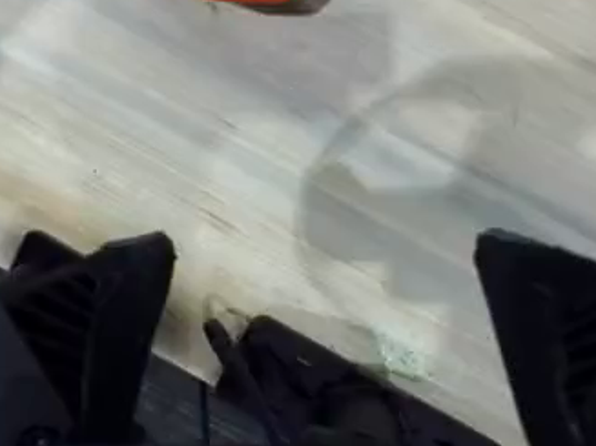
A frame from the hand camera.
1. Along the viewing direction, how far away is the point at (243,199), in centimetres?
around 45 centimetres
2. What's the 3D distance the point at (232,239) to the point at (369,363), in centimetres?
around 13 centimetres
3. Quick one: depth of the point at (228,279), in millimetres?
around 466 millimetres
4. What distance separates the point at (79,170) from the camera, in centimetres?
around 46 centimetres
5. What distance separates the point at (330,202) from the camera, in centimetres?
around 44 centimetres
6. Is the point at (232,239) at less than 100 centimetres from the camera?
yep
